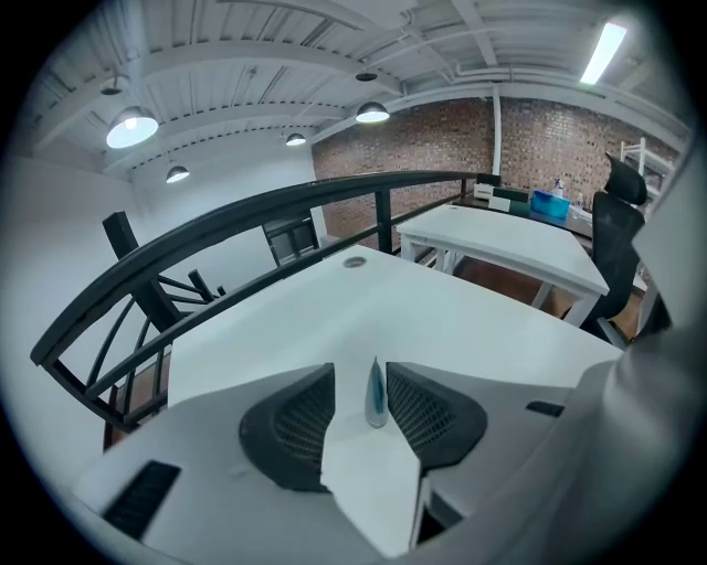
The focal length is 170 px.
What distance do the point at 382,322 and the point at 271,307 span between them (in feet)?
0.80

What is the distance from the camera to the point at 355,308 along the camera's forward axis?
0.32 m

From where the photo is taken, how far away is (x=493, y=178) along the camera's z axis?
1.05 metres

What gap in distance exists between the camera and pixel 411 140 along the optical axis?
2.93 metres

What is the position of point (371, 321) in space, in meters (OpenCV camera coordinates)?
(0.025, 0.078, 0.284)

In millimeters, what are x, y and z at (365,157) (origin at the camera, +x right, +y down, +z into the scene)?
(208, -3229, 3922)

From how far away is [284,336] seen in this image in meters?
0.28

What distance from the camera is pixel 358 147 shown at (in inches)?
153.28

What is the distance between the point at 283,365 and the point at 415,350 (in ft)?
0.66

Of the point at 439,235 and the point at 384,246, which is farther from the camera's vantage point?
the point at 384,246

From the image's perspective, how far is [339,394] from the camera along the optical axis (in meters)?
0.19

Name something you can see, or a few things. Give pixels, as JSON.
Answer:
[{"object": "teal bottle", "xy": [377, 396]}]

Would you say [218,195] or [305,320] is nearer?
[305,320]

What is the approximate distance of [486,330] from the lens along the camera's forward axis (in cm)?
22.8

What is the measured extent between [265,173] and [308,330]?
5.79 m

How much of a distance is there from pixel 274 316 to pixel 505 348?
0.42m

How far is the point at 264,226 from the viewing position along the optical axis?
510.3 centimetres

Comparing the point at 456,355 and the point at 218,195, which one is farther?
the point at 218,195
